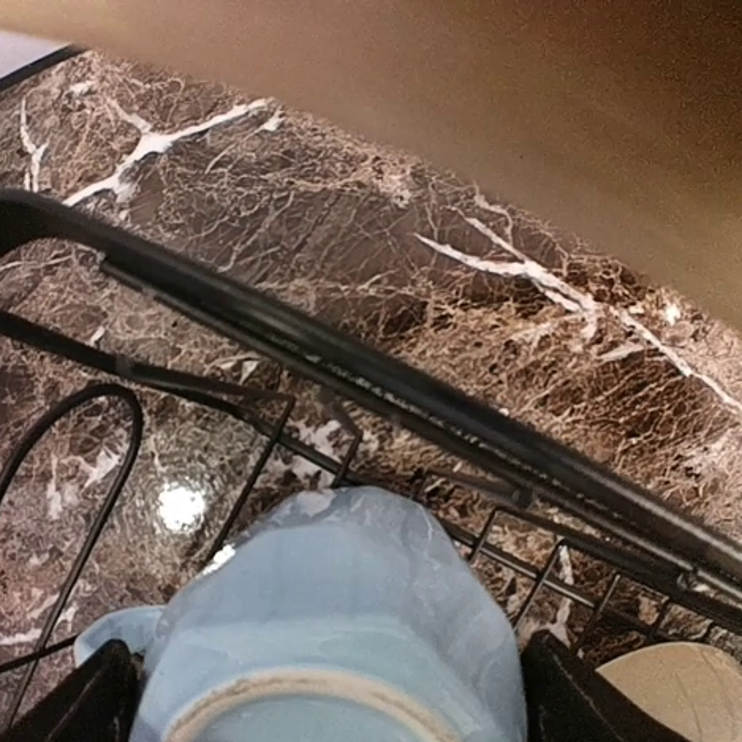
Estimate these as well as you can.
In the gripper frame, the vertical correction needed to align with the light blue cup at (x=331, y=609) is 26 mm up.
